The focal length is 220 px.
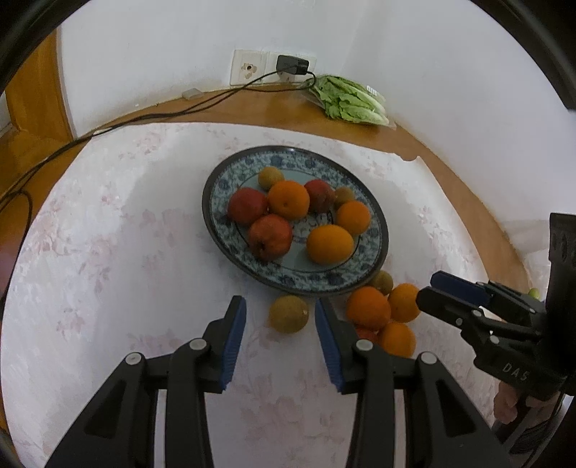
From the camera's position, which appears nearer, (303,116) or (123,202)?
(123,202)

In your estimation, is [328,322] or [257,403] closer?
[328,322]

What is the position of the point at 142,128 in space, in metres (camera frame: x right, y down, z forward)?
(-0.199, -0.174, 0.247)

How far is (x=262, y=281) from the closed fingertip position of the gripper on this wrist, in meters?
0.020

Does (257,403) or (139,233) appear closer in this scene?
(257,403)

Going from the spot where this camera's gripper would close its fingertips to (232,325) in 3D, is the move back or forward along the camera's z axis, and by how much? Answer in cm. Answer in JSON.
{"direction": "back", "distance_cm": 3.8}

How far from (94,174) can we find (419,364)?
31.6 cm

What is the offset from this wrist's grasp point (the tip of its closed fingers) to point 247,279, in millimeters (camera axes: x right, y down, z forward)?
(-23, -11, 32)

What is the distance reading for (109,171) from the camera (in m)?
0.188

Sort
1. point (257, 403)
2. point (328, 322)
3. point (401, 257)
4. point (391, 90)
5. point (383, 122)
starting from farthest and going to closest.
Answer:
1. point (391, 90)
2. point (383, 122)
3. point (401, 257)
4. point (257, 403)
5. point (328, 322)

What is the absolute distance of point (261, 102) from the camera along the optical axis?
36.3cm

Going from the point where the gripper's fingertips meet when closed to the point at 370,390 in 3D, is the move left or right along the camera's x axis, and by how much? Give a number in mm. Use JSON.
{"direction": "right", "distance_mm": 29}

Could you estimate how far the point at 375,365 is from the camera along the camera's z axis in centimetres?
6.4

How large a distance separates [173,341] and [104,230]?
11.6 cm

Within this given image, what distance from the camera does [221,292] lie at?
15.3 centimetres

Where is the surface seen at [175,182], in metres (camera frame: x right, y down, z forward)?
(-0.103, -0.065, 0.199)

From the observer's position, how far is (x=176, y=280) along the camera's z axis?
149mm

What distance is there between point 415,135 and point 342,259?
614 mm

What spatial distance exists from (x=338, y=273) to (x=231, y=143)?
20.8cm

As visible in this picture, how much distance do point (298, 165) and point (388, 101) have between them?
0.550 metres

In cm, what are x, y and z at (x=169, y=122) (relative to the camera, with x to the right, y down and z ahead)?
(-16.6, -19.1, 27.0)

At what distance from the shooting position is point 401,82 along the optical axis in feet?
1.462

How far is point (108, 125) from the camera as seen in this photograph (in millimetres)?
244

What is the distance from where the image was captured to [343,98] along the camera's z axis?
0.374 m

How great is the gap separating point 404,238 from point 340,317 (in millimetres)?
139

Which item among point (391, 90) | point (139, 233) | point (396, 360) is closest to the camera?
point (396, 360)

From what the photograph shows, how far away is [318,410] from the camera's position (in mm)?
120
